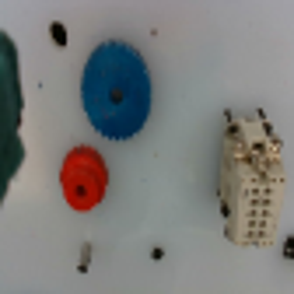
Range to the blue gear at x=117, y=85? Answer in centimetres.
26.2 centimetres.
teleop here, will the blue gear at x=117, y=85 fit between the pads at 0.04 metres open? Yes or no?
No.
